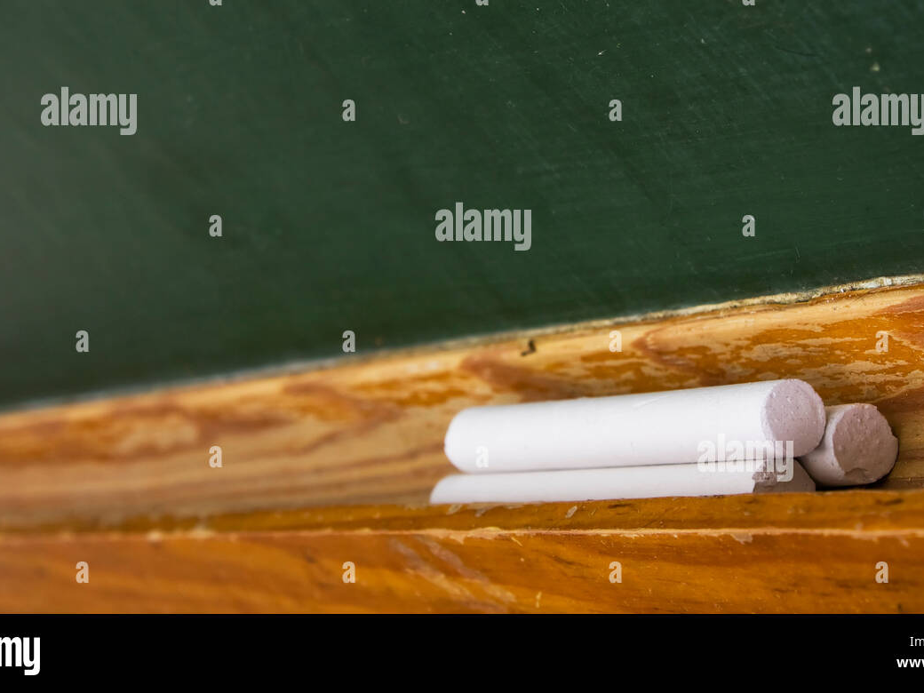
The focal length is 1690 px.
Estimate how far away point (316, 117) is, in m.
0.302
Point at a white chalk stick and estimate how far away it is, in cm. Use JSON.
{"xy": [615, 485], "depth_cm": 26.4}
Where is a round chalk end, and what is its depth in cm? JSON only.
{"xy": [863, 443], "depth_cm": 24.7}
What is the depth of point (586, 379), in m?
0.285
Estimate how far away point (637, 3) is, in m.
0.260
